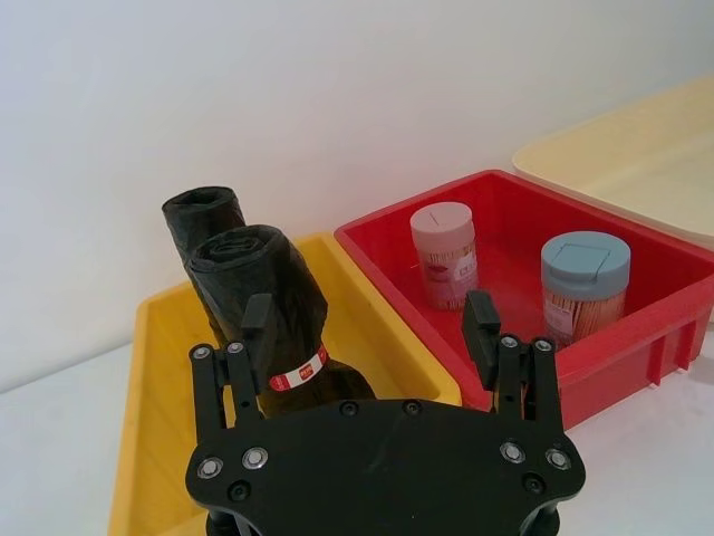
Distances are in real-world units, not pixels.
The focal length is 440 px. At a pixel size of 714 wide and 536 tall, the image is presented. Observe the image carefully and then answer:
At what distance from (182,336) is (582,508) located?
1.145 feet

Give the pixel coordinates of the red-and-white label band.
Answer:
(302, 371)

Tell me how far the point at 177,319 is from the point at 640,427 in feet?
1.241

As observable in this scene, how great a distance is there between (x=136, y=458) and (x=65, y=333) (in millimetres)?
250

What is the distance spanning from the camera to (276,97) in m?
0.401

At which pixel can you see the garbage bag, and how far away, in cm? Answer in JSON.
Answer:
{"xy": [291, 307], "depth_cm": 21.2}

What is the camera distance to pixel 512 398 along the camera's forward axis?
0.136 m

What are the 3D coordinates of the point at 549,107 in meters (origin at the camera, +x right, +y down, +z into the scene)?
(0.239, -0.200, 0.538)

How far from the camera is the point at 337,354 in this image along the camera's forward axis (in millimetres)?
392

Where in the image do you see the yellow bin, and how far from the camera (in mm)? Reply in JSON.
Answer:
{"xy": [145, 369], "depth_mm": 329}

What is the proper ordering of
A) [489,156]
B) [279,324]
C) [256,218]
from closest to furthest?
1. [279,324]
2. [256,218]
3. [489,156]

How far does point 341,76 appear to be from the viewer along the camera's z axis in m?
0.419

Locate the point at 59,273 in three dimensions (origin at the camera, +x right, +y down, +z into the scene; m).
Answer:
(-0.278, 0.003, 0.408)

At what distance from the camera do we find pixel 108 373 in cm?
43.4

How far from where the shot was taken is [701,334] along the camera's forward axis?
0.920 ft

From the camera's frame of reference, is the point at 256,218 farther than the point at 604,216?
Yes

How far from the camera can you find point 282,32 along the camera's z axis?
0.380 m

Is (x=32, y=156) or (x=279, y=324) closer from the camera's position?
(x=279, y=324)

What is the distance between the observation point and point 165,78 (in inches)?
14.14

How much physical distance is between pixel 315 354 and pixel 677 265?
0.238 m
